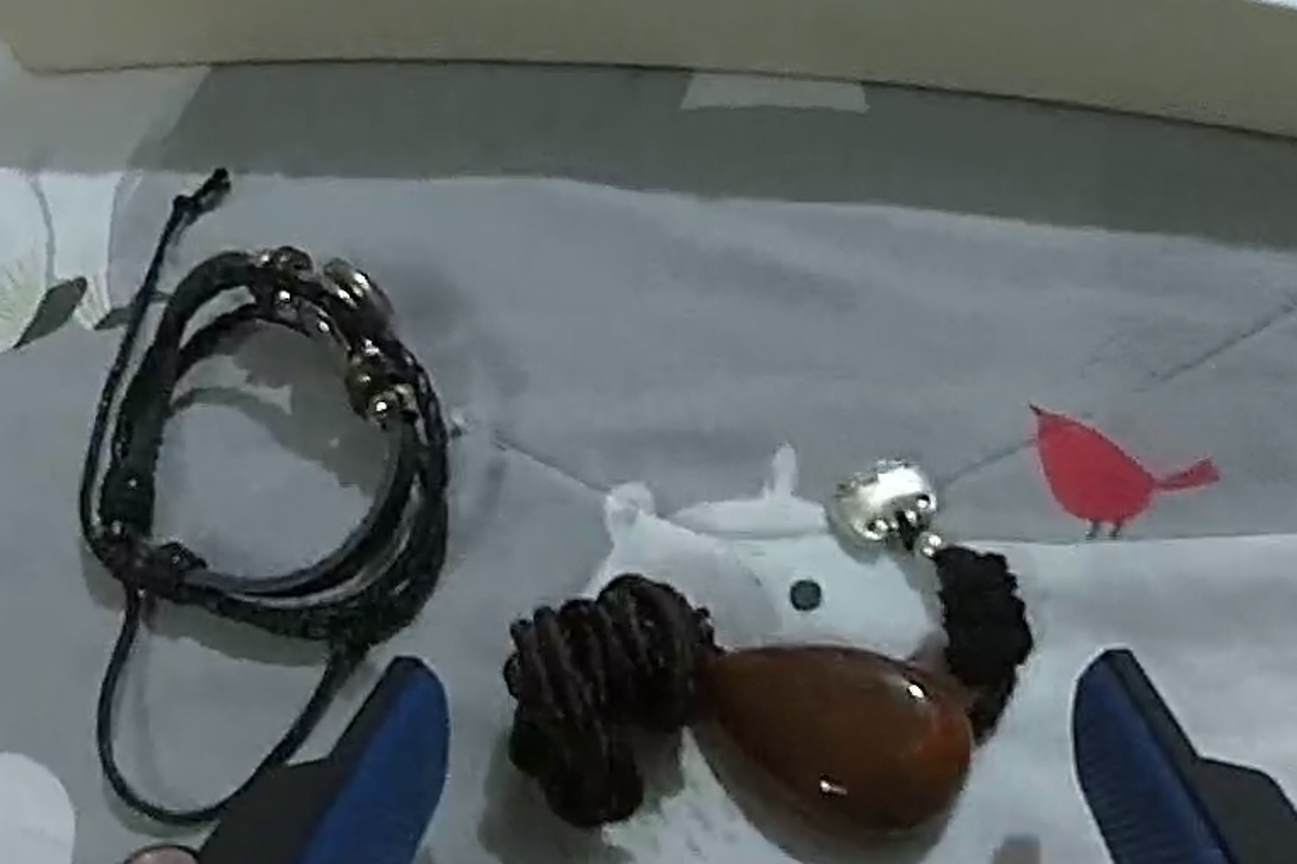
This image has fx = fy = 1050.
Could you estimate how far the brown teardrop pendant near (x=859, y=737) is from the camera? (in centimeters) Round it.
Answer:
The camera is 13 centimeters from the brown teardrop pendant near (x=859, y=737).
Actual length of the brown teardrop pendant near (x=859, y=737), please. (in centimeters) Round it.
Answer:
Around 3 centimeters, longest side.
